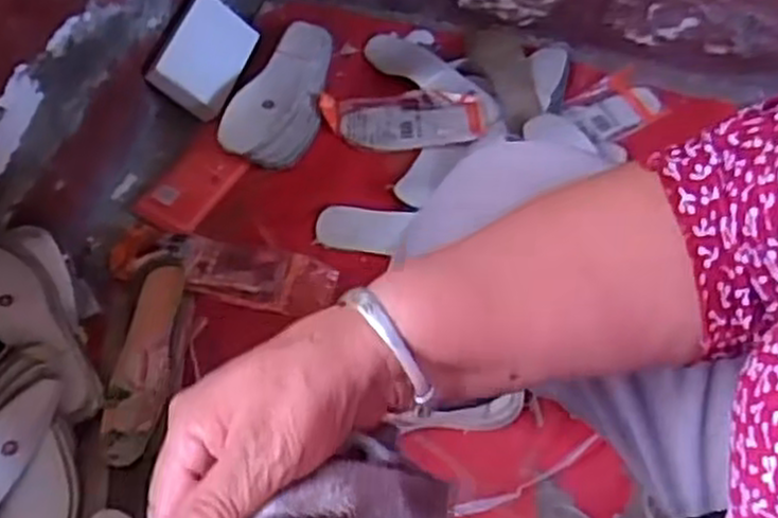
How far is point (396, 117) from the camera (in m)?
1.073
